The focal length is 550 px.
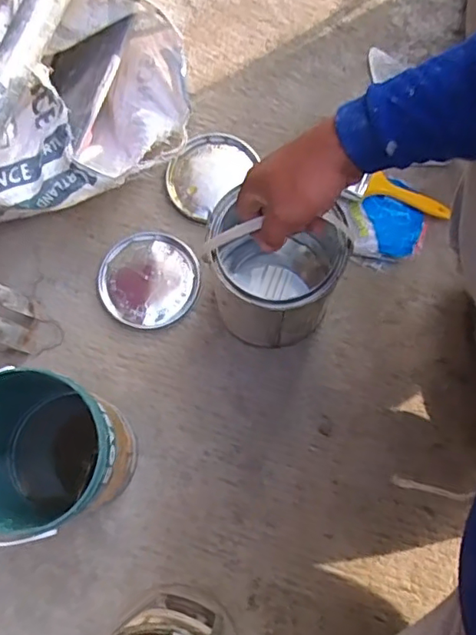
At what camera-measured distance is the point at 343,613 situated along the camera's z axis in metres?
0.709

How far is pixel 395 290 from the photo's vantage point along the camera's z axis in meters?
0.827

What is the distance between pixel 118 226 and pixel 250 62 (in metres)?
0.351

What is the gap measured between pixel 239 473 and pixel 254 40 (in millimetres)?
698

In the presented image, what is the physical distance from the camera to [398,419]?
772 millimetres

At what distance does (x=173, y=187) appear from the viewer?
860 millimetres

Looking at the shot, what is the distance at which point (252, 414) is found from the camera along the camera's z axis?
2.540 ft

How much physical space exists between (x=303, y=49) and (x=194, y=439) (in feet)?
2.149

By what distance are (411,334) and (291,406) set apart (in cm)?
20.6

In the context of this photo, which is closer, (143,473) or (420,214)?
(143,473)

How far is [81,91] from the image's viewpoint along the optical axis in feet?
2.644

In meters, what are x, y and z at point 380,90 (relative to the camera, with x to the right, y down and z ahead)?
(0.104, -0.165, 0.420)

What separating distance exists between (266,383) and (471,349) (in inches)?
11.94

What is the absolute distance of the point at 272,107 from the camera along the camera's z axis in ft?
2.999

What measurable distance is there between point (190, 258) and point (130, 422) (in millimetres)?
259

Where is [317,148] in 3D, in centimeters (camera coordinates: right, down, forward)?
(6.1, -12.9, 44.1)

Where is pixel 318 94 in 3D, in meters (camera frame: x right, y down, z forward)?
(0.130, -0.359, 0.929)

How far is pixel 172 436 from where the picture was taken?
0.769 meters

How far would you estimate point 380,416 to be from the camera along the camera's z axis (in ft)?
2.534
